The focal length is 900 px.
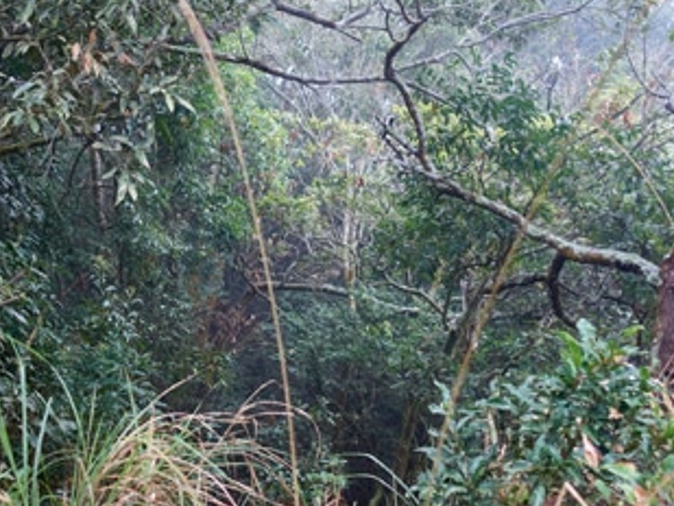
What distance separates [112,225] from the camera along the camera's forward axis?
600 centimetres

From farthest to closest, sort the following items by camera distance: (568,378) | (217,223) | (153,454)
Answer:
(217,223), (153,454), (568,378)

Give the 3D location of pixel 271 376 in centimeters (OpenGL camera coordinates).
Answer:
(-63, -118, -860)

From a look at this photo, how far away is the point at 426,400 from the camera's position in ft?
22.7

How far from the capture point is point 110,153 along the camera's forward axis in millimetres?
3414

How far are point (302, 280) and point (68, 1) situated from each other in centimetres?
658

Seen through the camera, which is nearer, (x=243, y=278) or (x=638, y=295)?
(x=638, y=295)

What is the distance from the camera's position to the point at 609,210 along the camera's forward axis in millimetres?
6172

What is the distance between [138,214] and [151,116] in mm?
1482

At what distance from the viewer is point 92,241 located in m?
5.89

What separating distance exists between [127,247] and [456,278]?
7.97 feet

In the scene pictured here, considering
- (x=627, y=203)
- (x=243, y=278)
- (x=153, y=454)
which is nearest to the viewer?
(x=153, y=454)

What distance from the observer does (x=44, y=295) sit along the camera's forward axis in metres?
4.69

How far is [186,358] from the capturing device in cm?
644

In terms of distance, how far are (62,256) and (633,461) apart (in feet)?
13.5

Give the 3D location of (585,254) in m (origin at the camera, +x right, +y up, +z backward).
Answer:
(1.25, -0.02, -4.99)

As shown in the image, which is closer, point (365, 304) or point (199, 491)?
point (199, 491)

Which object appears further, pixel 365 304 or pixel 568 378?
pixel 365 304

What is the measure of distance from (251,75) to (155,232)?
2392mm

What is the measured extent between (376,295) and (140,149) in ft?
14.8

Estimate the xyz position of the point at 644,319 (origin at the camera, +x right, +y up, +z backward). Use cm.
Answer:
(190, -44, -616)

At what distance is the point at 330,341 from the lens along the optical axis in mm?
7661

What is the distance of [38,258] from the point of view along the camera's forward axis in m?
4.69
